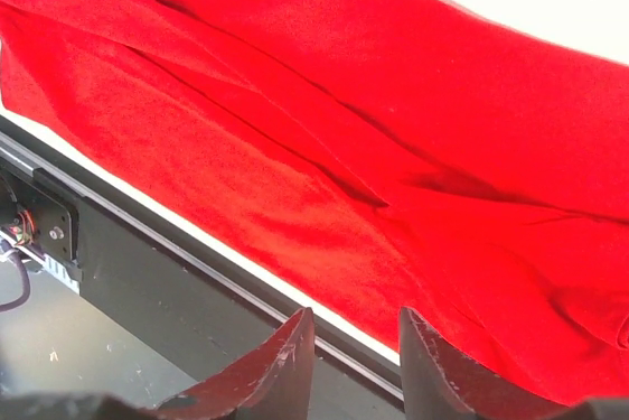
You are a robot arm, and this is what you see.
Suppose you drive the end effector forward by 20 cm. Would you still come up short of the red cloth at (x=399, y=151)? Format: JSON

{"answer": false}

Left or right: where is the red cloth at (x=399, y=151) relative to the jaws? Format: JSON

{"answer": "right"}

